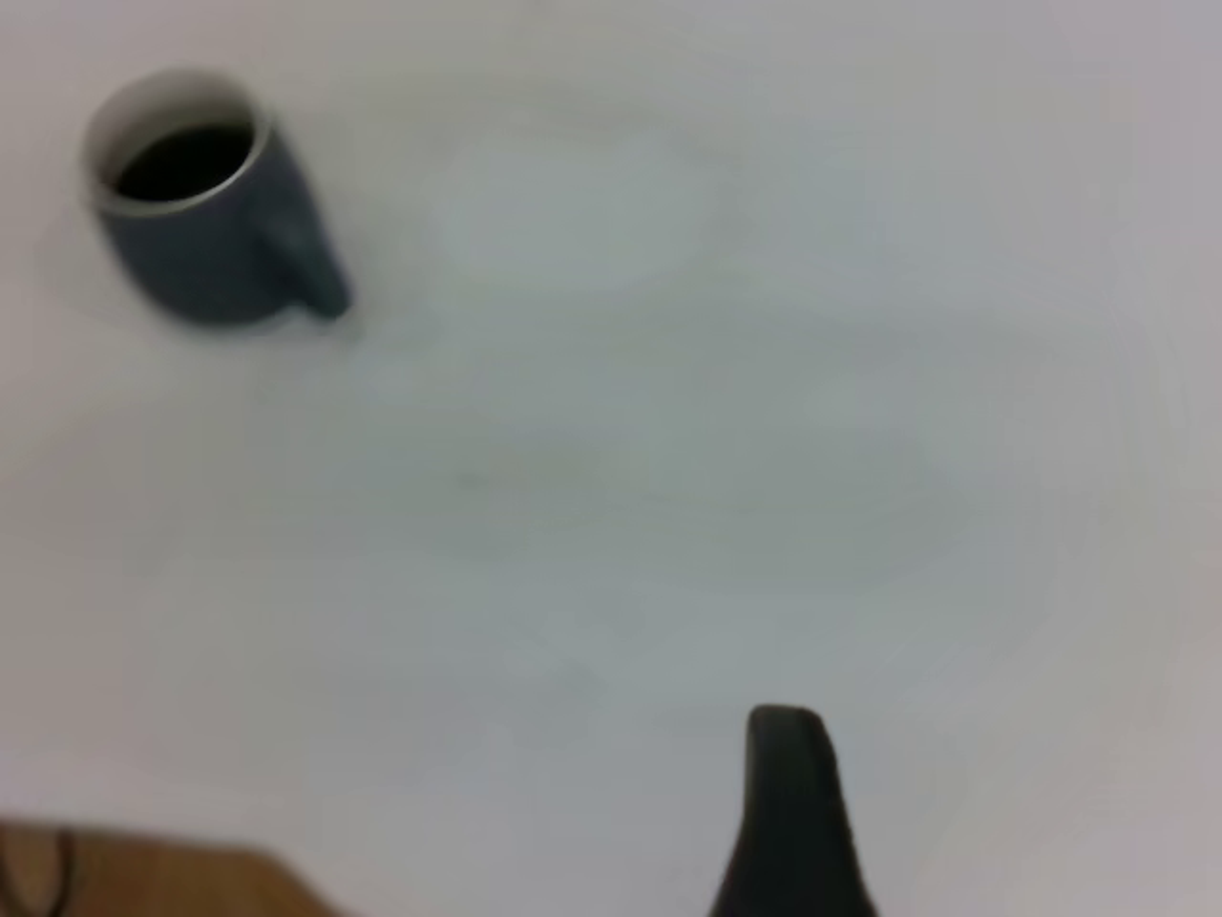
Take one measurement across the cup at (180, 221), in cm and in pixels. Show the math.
Physical size ≈ 8.9 cm
Opposite edges: (110, 249), (302, 173)
Apparent size = √((302 - 110)² + (249 - 173)²) = 206 px
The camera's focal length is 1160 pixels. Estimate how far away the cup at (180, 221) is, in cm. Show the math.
Distance = focal length · physical size / apparent size = 1160 · 8.9 / 206 = 50.1 cm
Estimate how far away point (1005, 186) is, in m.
0.596
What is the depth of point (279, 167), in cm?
50.6
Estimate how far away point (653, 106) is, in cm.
61.8
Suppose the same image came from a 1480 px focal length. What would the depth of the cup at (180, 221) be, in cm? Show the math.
Distance = focal length · physical size / apparent size = 1480 · 8.9 / 206 = 63.9 cm
